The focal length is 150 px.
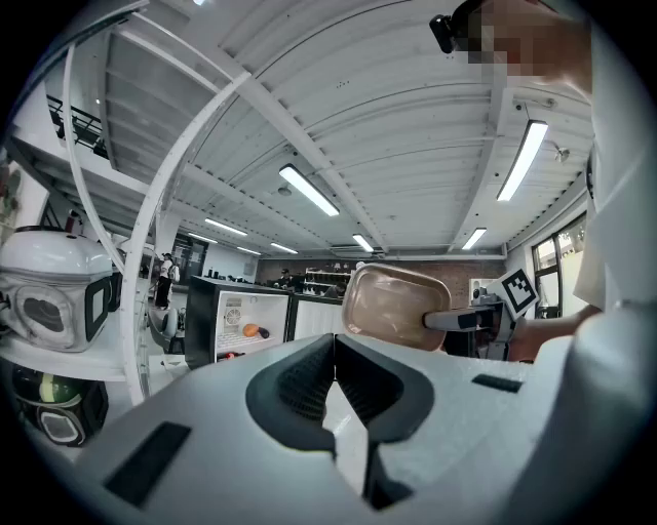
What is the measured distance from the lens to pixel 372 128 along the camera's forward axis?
129.0 cm

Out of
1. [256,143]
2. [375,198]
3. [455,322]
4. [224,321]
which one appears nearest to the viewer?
[455,322]

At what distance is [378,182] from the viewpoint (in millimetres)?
2106

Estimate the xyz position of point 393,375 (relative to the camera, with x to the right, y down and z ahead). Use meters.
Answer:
(0.027, 0.050, 0.054)

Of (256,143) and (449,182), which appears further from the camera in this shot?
(449,182)

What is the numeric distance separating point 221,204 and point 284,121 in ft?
9.638

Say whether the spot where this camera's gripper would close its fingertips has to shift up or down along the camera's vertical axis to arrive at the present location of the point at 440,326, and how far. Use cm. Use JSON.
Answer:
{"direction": "down", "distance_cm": 4.4}

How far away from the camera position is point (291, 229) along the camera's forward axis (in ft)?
13.268

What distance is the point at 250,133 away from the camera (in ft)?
4.666

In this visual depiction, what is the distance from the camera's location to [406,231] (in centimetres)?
355.1

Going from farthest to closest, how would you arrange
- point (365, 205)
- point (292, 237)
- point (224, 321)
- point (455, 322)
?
point (292, 237), point (365, 205), point (224, 321), point (455, 322)

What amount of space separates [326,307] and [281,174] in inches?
64.50

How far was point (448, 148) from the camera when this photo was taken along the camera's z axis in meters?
1.245

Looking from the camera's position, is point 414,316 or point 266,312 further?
point 266,312

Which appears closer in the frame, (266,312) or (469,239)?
(266,312)

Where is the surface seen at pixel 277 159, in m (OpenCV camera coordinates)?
(-0.726, -1.382, 1.859)

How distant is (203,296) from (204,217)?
4.686 meters

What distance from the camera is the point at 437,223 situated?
9.515 feet

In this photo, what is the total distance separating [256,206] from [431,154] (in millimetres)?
3223

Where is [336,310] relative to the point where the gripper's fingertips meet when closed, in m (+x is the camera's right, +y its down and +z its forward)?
(0.022, 0.211, 0.673)

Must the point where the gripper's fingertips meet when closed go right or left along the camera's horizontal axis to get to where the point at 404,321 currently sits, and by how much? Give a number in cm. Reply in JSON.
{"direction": "right", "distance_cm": 11.0}

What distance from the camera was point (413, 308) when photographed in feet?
0.736

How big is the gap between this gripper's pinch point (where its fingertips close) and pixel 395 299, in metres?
0.157

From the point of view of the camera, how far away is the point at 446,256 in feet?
13.551

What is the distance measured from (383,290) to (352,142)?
1882mm

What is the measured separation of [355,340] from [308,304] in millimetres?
724

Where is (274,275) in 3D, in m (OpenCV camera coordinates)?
(-1.984, 0.562, 5.312)
